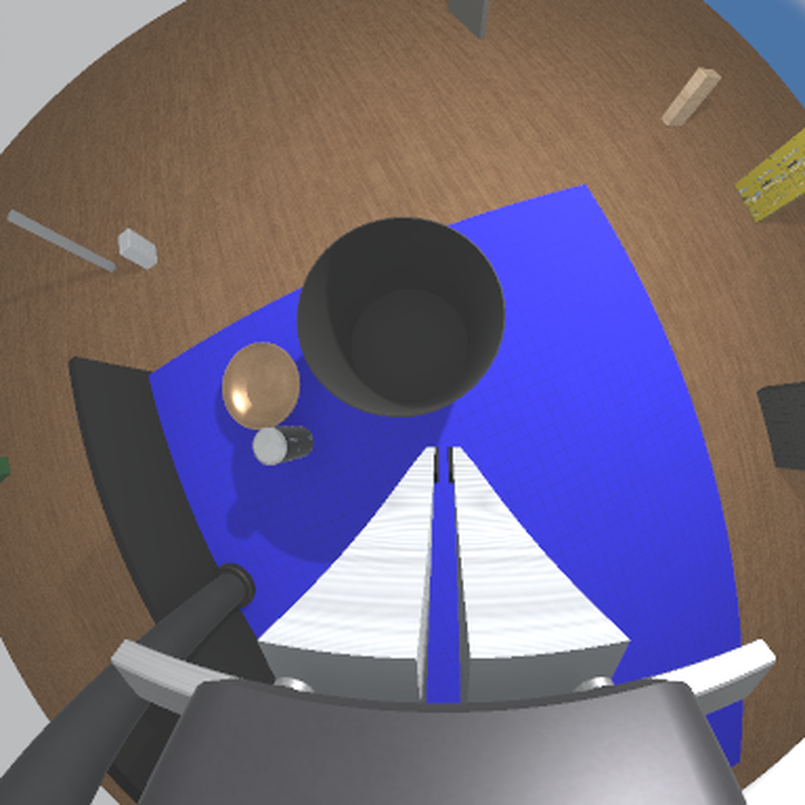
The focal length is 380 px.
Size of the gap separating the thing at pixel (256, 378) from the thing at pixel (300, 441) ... 0.013 metres
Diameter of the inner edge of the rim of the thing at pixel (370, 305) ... 0.241 metres
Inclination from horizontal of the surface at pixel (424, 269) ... 81 deg
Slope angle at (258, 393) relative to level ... 1 deg
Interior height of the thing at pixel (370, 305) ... 0.201 metres
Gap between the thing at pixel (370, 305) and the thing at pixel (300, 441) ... 0.100 metres
